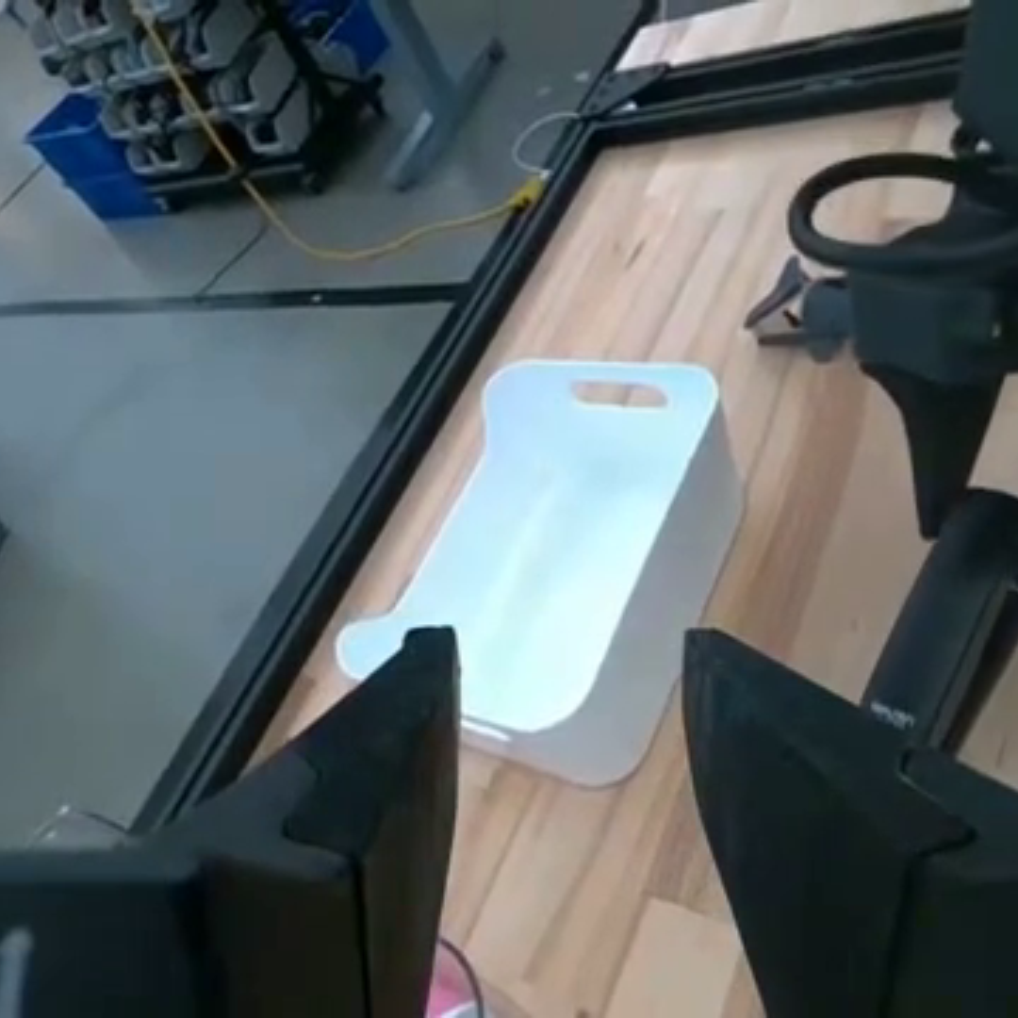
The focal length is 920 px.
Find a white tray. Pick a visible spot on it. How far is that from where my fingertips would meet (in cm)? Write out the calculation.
Where the fingertips would meet: at (579, 677), depth ≈ 11.0 cm
White tray: at (564, 578), depth ≈ 50.0 cm
Forward = object depth - fingertip depth = 50.0 - 11.0 = 39.0 cm
Right of the fingertips ≈ 2.8 cm
Down from the fingertips ≈ 1.4 cm
Distance = √(forward² + right² + down²) = √(39.0² + 2.8² + 1.4²) = 39.1 cm
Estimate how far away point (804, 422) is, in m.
0.495
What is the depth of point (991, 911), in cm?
5.1
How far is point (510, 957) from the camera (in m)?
0.394
